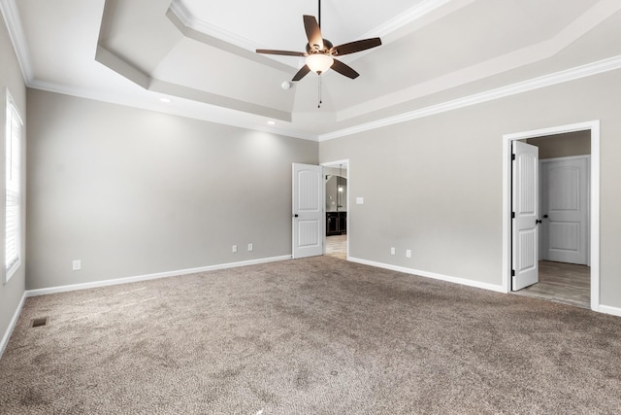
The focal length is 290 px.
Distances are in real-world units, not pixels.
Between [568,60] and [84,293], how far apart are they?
6252 mm

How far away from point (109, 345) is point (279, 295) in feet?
6.00

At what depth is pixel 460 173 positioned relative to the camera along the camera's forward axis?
4273 mm

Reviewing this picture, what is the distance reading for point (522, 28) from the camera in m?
2.93

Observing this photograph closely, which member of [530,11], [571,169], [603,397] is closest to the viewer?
[603,397]

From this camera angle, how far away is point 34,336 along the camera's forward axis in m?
2.55

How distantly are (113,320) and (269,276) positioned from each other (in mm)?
2191

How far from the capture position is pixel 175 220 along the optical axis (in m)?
4.66

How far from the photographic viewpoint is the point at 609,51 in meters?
2.90

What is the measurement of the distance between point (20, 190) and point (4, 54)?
157 cm

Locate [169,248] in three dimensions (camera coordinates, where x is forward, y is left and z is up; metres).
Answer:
(4.62, 2.24, -0.65)

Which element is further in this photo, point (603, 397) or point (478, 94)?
point (478, 94)

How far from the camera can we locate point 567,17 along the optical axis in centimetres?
270

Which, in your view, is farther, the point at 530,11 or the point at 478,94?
the point at 478,94

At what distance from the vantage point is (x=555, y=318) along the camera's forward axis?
2977 mm

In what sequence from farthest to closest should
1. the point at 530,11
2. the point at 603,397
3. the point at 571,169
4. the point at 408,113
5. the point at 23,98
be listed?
1. the point at 571,169
2. the point at 408,113
3. the point at 23,98
4. the point at 530,11
5. the point at 603,397

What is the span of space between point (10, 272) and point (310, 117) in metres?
4.42

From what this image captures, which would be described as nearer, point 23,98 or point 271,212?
point 23,98

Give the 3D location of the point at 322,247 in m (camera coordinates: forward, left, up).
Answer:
(6.55, -0.27, -0.89)

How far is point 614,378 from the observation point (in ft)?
6.40

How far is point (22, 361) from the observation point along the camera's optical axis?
2.16 m

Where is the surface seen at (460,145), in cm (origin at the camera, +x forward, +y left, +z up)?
(426, -219, 91)

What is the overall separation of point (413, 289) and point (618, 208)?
7.63 feet
